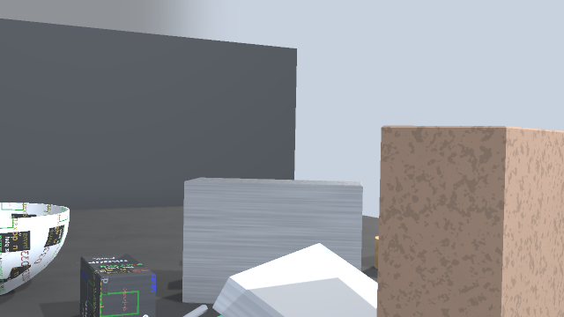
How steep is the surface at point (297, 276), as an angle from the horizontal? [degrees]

30°

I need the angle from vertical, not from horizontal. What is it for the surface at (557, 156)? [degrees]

0°

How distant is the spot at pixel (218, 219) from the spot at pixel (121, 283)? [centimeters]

12.6 centimeters

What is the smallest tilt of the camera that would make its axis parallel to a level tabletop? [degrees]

1°

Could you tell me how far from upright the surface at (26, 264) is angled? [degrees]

35°

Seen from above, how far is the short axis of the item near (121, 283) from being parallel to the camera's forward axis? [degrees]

65°

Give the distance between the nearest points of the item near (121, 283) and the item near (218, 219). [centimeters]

4.7 centimeters

